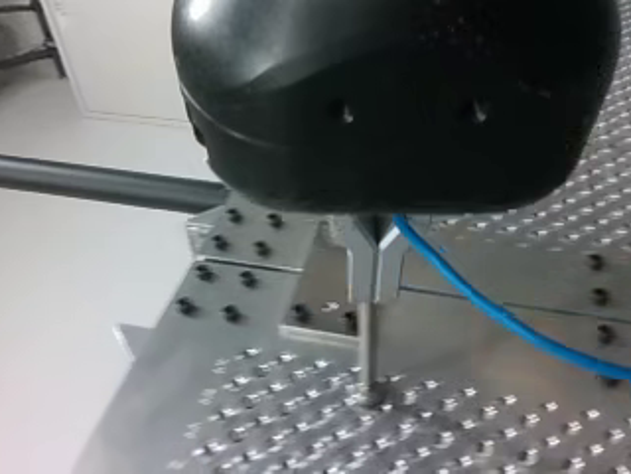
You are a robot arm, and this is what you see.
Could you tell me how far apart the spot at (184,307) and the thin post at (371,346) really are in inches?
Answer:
5.2
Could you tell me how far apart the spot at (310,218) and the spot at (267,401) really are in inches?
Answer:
6.0
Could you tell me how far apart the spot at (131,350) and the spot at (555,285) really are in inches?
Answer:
10.3
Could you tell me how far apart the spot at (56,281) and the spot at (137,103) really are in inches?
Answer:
26.1
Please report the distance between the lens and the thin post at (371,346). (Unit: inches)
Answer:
11.2
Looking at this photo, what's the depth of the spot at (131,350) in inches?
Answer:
14.2
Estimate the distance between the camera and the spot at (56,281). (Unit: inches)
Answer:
55.8
